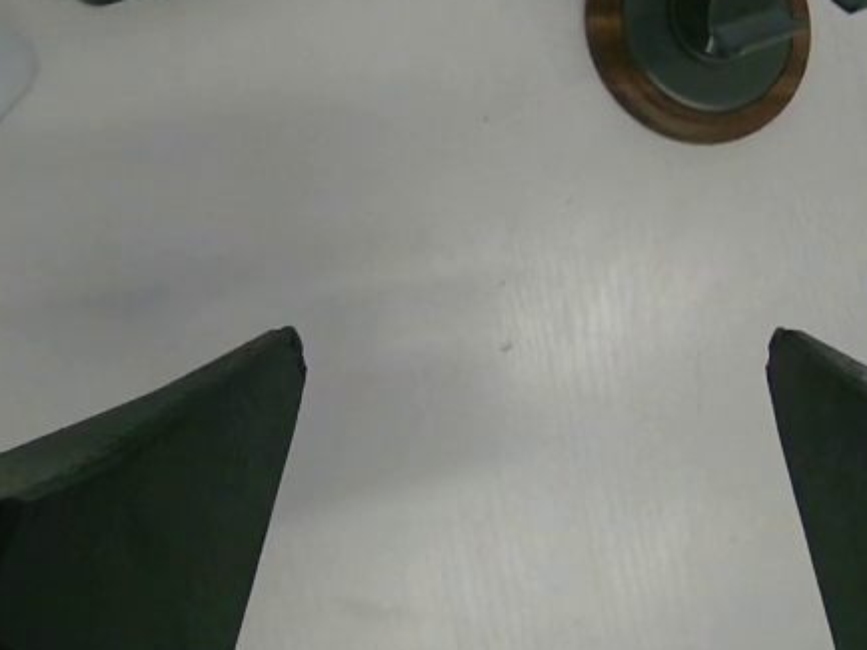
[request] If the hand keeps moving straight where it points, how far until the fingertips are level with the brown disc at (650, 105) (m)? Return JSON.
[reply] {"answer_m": 0.151}
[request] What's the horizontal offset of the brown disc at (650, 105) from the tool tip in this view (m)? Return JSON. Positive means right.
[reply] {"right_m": 0.042}
